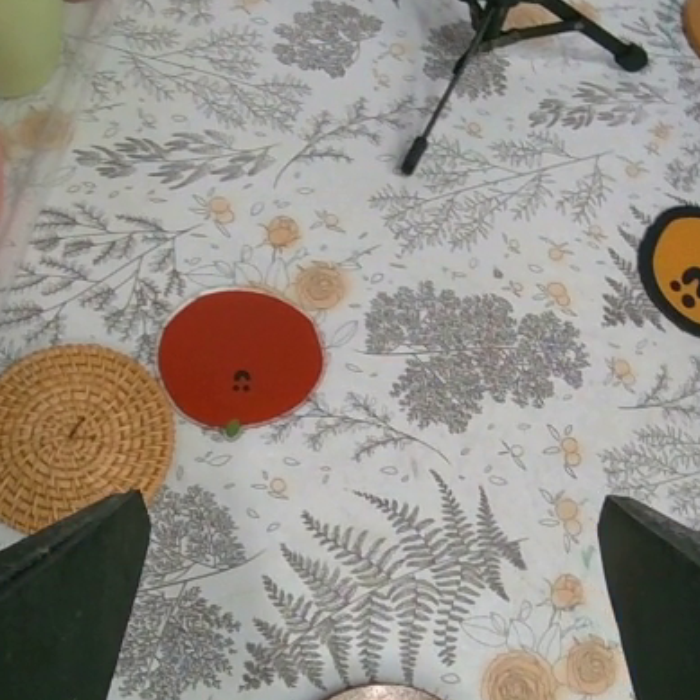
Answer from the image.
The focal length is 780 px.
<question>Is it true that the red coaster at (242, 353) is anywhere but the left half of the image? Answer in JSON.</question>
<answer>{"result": "no"}</answer>
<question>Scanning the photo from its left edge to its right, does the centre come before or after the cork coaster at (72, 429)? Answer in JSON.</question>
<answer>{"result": "after"}</answer>
